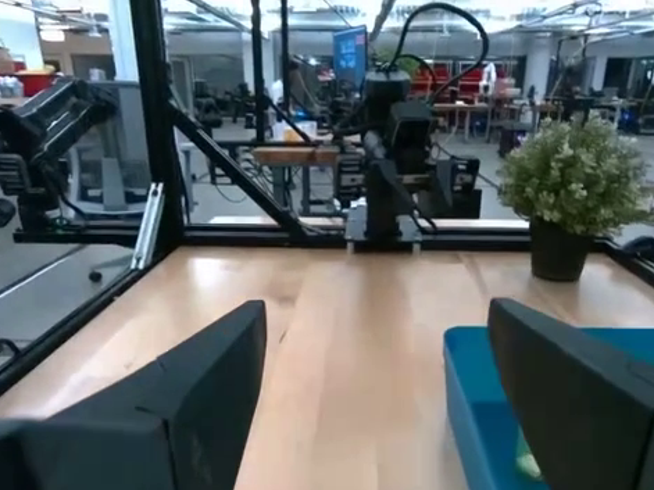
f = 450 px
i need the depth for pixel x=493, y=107 3.811 m.
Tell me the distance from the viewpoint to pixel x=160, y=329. 0.500 m.
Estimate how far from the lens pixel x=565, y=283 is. 0.604 m.
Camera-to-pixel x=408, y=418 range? 0.358 m.
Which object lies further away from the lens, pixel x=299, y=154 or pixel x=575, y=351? Pixel x=299, y=154.
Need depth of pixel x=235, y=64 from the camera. 3.694 m.
